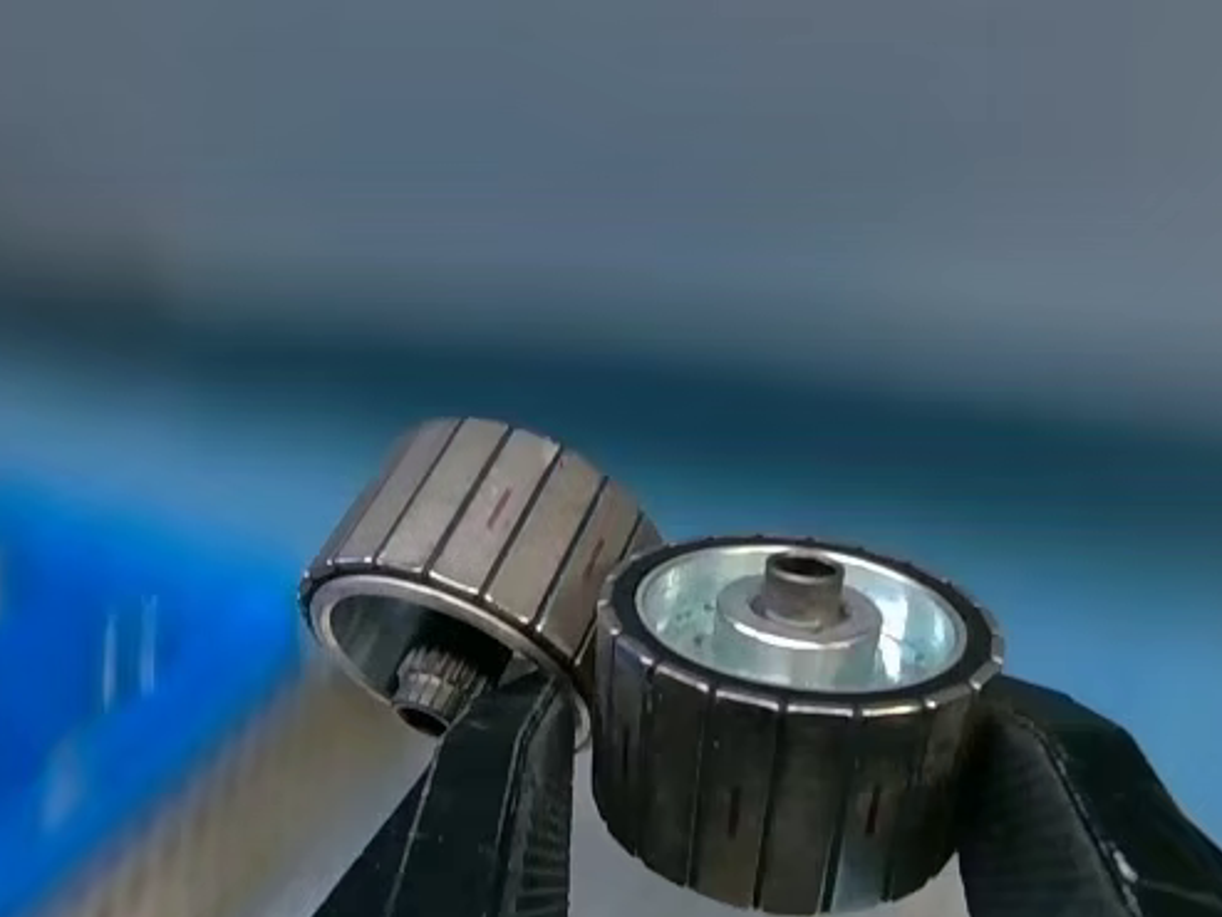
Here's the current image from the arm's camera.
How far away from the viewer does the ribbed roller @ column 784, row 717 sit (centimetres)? about 7.7 cm
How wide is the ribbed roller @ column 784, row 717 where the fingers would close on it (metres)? about 0.032 m
